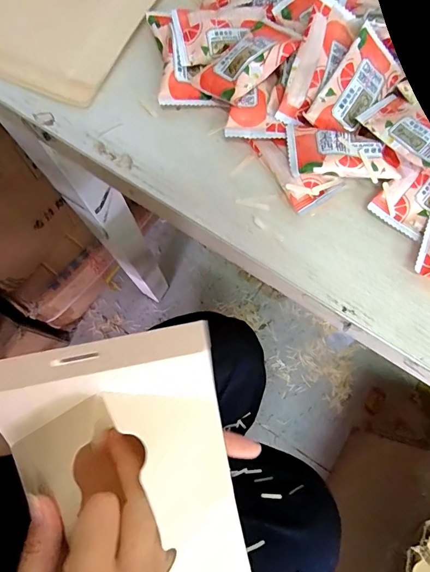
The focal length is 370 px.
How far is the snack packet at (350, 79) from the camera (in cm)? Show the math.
Endpoints: (376, 31), (313, 127)
Physical size ~ 7.0 cm
Size in the image = sqrt((376 - 313)**2 + (127 - 31)**2) = 115 px
Distance = focal length * physical size / size in the image = 370 * 7.0 / 115 = 22.5 cm
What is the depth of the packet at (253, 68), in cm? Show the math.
Endpoints: (206, 94), (288, 29)
Physical size ~ 6.6 cm
Size in the image = sqrt((288 - 206)**2 + (94 - 29)**2) = 105 px
Distance = focal length * physical size / size in the image = 370 * 6.6 / 105 = 23.3 cm
